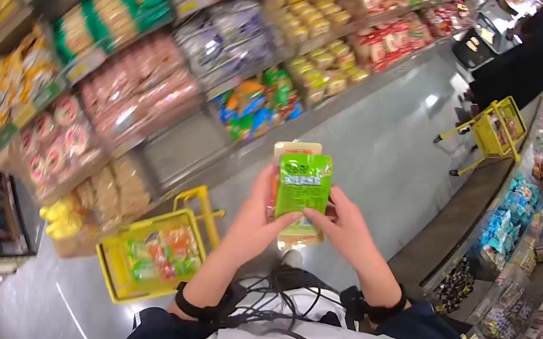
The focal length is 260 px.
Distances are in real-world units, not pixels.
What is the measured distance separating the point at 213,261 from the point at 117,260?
0.832 meters

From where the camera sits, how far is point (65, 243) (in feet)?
2.722

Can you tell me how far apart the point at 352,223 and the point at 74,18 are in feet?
2.620

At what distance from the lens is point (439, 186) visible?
58.01 inches

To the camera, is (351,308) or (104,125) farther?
(104,125)

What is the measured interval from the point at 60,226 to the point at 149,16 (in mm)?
731

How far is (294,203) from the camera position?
1.106ft

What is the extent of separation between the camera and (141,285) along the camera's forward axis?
3.180 feet

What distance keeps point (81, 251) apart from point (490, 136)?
2.202 meters

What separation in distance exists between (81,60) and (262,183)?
19.53 inches

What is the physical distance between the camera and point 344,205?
1.061 feet

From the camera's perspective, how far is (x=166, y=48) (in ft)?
1.881

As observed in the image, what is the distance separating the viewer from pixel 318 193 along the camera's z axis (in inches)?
12.96

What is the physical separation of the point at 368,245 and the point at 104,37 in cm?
65.7

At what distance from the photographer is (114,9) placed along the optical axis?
0.450m

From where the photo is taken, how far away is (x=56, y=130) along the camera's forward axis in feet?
1.726

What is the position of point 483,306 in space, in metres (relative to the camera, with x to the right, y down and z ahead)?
(0.754, 0.487, 0.583)

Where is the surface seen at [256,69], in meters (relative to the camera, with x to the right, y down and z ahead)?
(-0.041, -0.282, 0.691)

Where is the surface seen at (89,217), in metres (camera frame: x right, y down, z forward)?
(-0.689, 0.187, 0.795)
